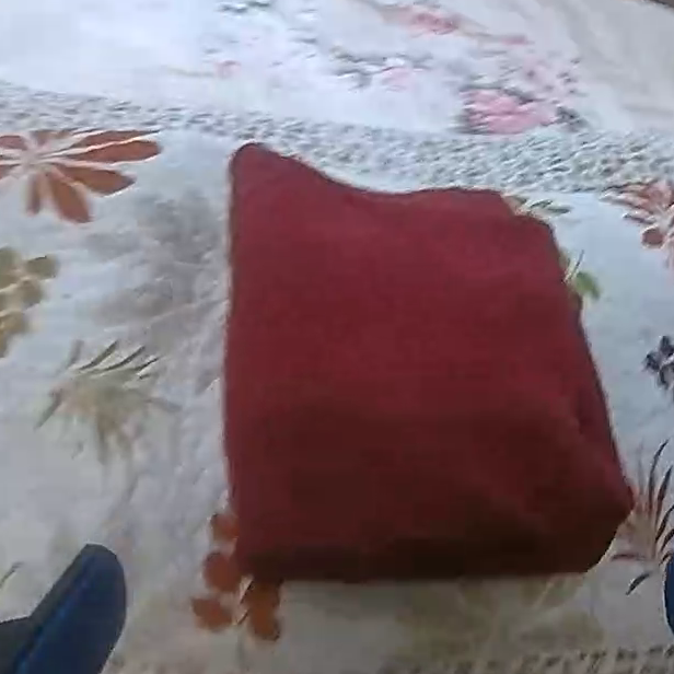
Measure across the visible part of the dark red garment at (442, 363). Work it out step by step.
Real size ≈ 23.0 cm
Endpoints: (225, 363), (591, 363)
Apparent size = 591 − 225 = 366 px
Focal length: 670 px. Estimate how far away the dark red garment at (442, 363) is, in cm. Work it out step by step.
Distance = focal length × real size / apparent size = 670 × 23.0 / 366 = 42.1 cm
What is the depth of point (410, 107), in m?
1.004
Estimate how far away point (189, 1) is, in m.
1.074
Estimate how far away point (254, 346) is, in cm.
38.9
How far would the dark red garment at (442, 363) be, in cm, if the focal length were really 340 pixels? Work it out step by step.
Distance = focal length × real size / apparent size = 340 × 23.0 / 366 = 21.4 cm
